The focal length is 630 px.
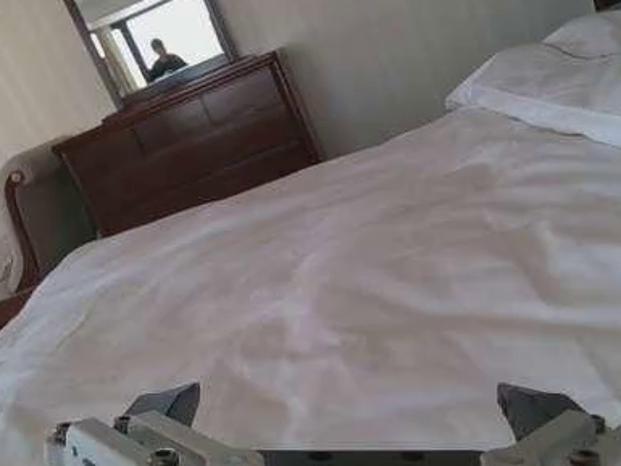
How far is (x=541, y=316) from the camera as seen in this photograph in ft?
1.780

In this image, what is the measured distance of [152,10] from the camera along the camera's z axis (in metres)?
3.244

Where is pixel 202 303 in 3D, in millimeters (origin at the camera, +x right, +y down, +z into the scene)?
(-153, 101, 897)

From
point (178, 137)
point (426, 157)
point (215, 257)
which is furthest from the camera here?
point (178, 137)

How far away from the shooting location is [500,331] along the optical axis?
21.56 inches

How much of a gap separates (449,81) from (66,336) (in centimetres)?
278.2

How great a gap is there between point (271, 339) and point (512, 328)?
265mm

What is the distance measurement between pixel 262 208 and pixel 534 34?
2.530 meters

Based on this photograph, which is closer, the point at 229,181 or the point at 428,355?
the point at 428,355

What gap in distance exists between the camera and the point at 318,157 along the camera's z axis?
3032mm

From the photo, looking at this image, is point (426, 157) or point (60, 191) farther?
point (60, 191)

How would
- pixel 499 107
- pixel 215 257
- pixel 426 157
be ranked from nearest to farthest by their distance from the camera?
pixel 215 257, pixel 426 157, pixel 499 107

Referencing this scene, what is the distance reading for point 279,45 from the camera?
10.877ft

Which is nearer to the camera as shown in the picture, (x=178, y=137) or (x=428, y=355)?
(x=428, y=355)

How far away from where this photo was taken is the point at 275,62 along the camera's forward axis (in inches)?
113.78

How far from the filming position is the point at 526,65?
4.413ft

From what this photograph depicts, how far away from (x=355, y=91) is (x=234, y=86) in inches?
29.34

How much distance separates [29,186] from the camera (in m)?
2.869

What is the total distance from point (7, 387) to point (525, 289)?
2.310ft

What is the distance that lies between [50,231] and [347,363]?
2813mm

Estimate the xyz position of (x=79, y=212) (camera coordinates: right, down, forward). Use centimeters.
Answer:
(-122.5, -11.0, 337.9)

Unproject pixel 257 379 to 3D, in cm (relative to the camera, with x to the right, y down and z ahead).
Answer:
(-5.3, 14.6, 62.6)

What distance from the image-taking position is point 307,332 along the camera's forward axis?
668 millimetres
